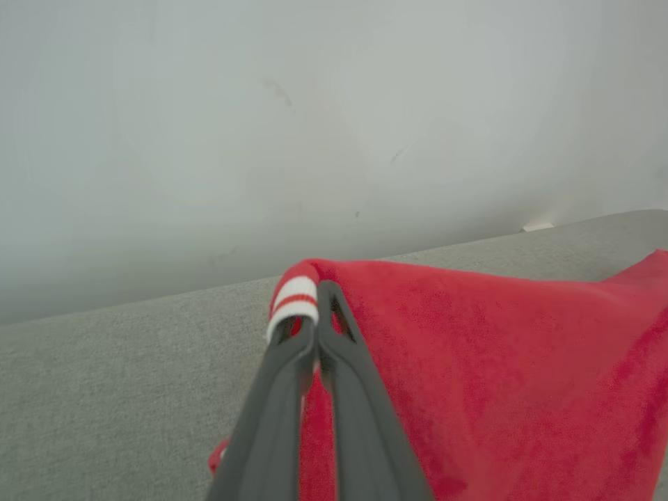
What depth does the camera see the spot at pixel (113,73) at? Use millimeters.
260 mm
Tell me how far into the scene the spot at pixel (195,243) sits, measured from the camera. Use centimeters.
43.0 cm
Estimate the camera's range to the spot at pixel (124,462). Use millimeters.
172 mm
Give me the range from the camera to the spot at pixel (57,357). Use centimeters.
20.7 cm
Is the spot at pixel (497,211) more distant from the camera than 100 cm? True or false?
False
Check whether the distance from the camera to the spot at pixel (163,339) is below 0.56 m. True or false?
True
